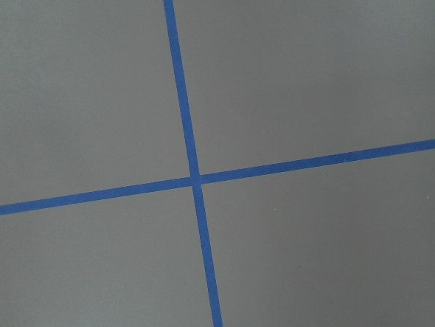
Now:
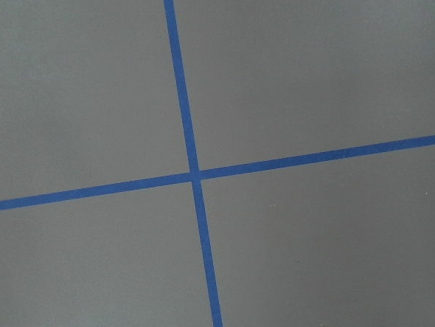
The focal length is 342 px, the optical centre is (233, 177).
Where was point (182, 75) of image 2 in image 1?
[182, 79]
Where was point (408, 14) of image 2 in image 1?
[409, 17]
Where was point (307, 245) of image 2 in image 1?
[308, 249]
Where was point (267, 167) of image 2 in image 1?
[268, 172]
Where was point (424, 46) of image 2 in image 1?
[425, 50]
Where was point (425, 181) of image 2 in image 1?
[427, 185]
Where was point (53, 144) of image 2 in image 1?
[53, 148]
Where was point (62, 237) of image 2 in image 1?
[62, 242]
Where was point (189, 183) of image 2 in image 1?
[190, 187]
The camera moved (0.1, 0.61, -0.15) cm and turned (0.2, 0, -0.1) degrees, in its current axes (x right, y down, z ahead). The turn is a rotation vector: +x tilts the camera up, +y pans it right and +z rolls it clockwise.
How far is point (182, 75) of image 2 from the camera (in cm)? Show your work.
Match in image 1: (182, 79)
Lens distortion: small
Corrected for the turn = (182, 79) rotated by (-0.2, 0, 0.1) degrees = (182, 80)
Shift in y = 80 - 75 = 5 px, too small to triangulate
Depth by eye: about 36.2 cm
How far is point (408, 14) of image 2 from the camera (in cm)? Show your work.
Match in image 1: (409, 17)
Lens distortion: small
Corrected for the turn = (409, 17) rotated by (-0.2, 0, 0.1) degrees = (409, 19)
Shift in y = 19 - 14 = 5 px, too small to triangulate
Depth by eye: about 36.0 cm
